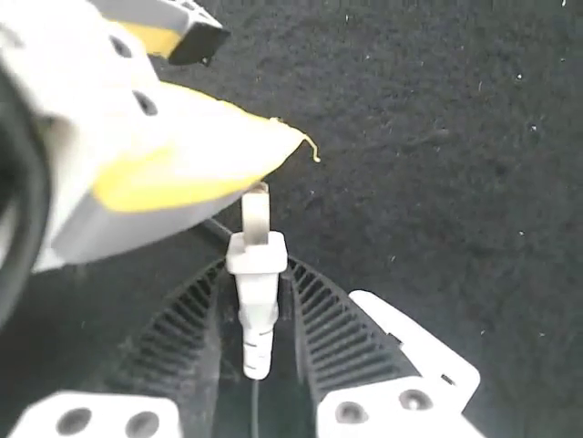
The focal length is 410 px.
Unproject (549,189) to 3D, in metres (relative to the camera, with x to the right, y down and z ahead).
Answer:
(0.107, -0.010, 0.169)

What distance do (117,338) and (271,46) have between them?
12.7cm

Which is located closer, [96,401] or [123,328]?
[96,401]

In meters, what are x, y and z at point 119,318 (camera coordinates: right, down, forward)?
(-0.060, 0.038, 0.150)

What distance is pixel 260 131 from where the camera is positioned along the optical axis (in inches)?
3.82

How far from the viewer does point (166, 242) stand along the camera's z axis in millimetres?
156

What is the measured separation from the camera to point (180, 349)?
0.297 ft

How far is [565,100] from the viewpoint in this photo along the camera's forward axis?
176mm

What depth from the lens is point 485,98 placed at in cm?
17.3

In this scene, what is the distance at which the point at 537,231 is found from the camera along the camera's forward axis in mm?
166

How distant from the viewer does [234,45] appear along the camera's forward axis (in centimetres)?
16.8

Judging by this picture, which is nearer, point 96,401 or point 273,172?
point 96,401

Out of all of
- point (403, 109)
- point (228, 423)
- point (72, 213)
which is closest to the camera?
point (72, 213)

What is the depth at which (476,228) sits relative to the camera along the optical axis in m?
0.16

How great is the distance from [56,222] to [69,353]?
0.349 feet

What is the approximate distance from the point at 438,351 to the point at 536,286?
0.186 ft

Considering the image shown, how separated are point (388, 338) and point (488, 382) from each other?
0.09 meters

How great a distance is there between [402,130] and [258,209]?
85 mm

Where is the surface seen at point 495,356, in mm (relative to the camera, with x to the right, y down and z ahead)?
(79, 54, 157)

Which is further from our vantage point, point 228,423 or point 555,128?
point 555,128

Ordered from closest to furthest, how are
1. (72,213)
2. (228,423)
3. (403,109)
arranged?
(72,213) → (228,423) → (403,109)

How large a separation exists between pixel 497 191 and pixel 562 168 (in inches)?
1.20

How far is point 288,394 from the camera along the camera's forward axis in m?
0.15
